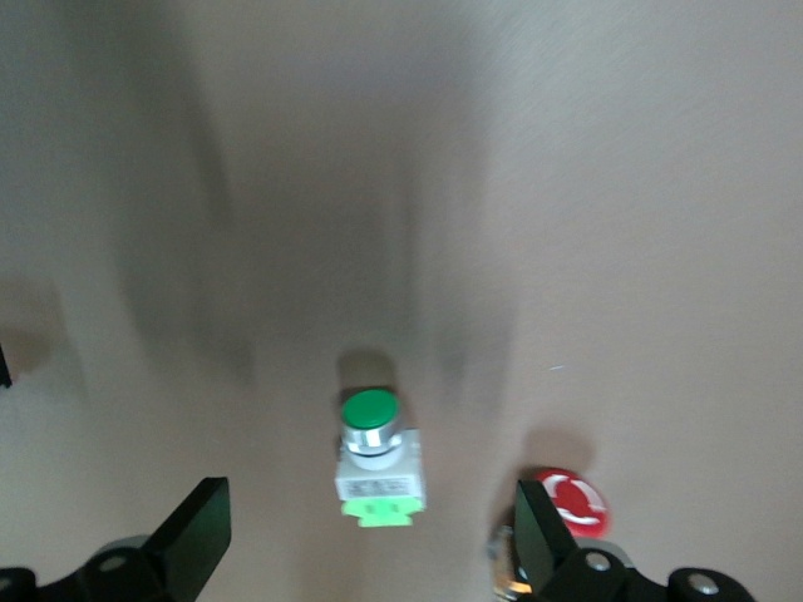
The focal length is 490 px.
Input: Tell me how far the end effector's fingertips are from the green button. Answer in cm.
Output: Distance from the claw tips to the green button is estimated at 3.7cm.
